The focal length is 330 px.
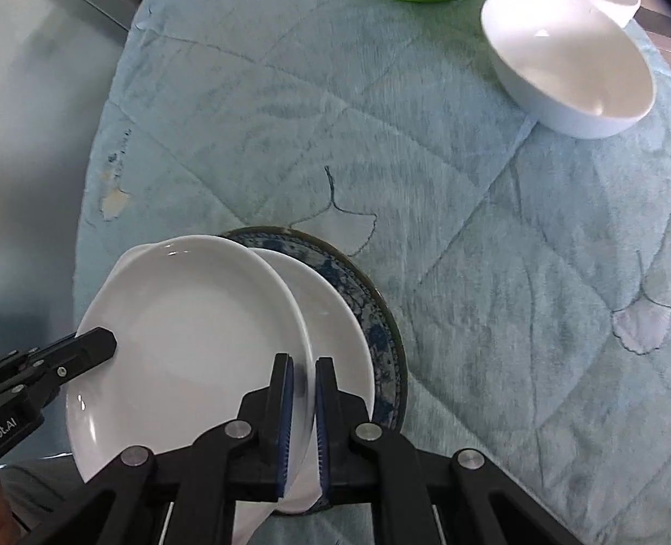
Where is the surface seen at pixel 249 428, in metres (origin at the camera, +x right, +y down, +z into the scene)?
(-0.021, 0.040, 0.077)

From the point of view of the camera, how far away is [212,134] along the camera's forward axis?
0.764ft

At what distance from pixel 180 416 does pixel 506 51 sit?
293 mm

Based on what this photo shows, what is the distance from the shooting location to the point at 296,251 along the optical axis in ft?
0.59

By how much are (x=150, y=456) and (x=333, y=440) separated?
4.7 cm

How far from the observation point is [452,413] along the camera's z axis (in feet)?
0.51

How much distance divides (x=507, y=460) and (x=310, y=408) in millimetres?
116

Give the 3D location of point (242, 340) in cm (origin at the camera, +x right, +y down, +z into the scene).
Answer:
(-4.1, 3.0, 14.0)

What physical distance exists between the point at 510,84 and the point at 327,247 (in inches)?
5.53

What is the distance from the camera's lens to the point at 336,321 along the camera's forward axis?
0.14 metres

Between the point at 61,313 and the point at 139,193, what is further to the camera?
the point at 61,313

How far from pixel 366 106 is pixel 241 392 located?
182 mm

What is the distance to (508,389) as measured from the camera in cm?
14.8

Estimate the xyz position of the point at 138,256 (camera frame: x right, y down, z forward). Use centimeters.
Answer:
(-10.3, -0.9, 15.3)

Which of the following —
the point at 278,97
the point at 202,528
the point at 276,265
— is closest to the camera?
the point at 202,528

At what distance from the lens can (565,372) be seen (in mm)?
139

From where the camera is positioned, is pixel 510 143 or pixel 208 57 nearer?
pixel 510 143

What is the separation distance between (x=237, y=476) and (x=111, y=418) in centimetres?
13.2

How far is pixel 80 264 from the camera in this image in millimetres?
269

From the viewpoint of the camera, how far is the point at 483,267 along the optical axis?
0.16 meters

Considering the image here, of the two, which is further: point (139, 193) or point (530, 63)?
point (139, 193)

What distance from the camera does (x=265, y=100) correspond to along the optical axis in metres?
0.22

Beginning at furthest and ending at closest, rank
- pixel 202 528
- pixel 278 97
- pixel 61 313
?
pixel 61 313
pixel 278 97
pixel 202 528
